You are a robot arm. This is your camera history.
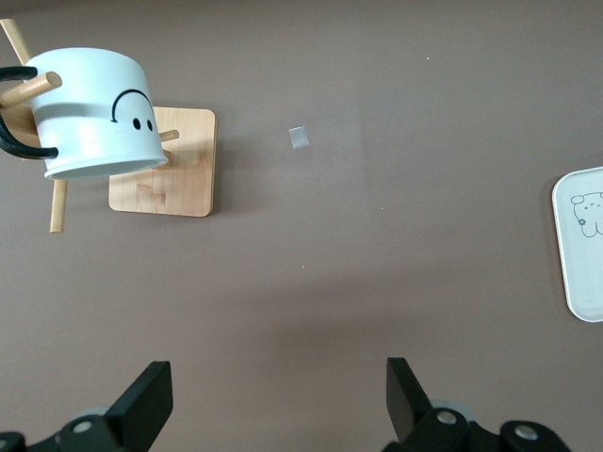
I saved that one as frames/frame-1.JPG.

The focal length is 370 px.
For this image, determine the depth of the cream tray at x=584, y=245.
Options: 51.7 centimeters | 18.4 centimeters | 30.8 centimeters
51.7 centimeters
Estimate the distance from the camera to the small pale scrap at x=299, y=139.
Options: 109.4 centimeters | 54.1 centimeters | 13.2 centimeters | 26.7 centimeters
54.1 centimeters
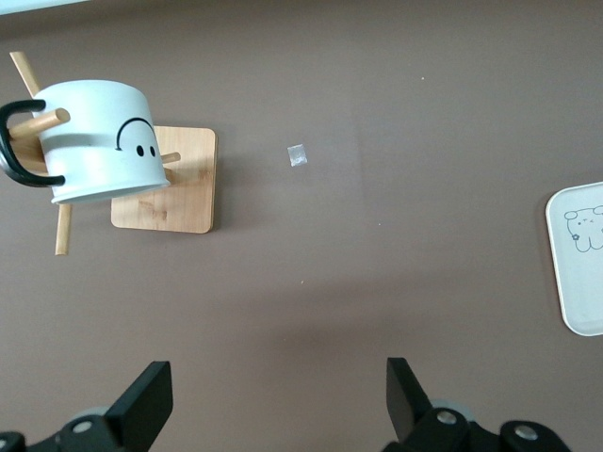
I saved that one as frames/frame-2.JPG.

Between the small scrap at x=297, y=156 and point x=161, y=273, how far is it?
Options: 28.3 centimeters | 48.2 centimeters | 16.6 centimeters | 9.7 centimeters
28.3 centimeters
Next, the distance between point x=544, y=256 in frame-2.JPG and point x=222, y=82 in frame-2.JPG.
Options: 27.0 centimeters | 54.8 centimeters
54.8 centimeters
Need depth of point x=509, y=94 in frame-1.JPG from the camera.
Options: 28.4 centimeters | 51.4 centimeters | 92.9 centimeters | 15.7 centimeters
51.4 centimeters
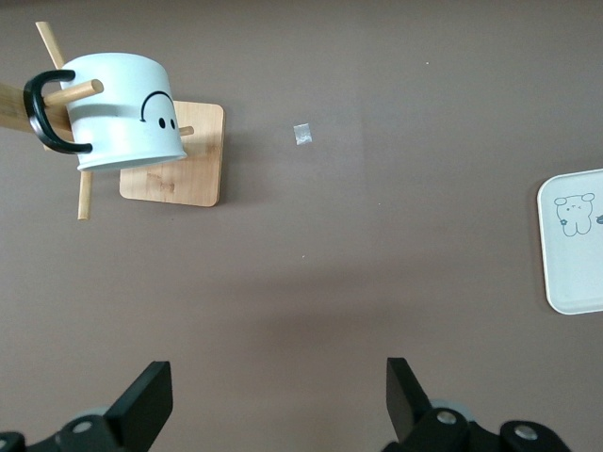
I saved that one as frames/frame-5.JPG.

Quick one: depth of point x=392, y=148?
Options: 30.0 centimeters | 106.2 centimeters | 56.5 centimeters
56.5 centimeters
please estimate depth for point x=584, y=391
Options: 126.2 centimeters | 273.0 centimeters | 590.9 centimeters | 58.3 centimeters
58.3 centimeters
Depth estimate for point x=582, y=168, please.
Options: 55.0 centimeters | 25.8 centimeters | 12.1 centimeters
55.0 centimeters
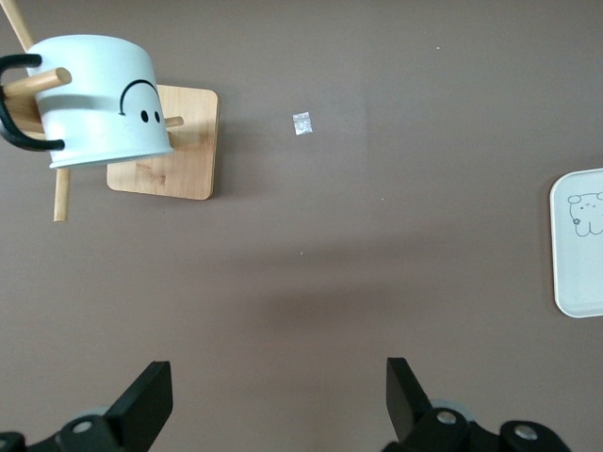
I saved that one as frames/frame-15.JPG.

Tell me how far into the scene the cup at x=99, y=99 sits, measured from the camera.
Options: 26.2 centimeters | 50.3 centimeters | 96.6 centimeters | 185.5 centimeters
26.2 centimeters
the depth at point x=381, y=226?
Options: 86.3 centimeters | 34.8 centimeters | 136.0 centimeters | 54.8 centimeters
54.8 centimeters
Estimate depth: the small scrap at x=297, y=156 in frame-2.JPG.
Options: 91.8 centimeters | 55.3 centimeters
55.3 centimeters
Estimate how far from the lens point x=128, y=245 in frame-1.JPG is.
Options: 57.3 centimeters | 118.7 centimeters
57.3 centimeters
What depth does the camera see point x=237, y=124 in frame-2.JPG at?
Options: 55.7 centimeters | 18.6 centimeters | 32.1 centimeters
55.7 centimeters
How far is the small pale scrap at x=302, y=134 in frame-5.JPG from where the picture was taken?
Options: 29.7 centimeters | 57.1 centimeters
57.1 centimeters
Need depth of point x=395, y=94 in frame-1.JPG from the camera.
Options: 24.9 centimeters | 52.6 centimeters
52.6 centimeters
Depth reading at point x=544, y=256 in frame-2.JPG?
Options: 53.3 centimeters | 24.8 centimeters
53.3 centimeters
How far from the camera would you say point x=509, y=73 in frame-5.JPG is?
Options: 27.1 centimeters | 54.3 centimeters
54.3 centimeters
